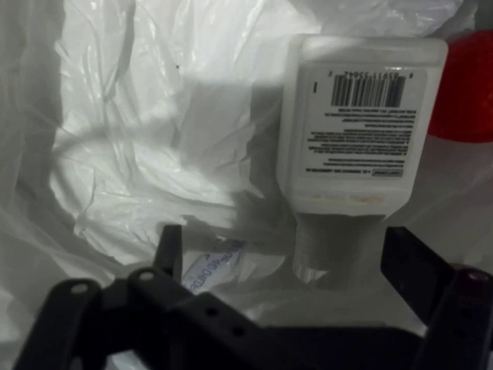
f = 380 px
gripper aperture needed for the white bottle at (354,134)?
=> 2.3 inches.
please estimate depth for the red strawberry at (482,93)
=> 5.6 inches.
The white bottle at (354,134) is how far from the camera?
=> 5.9 inches.
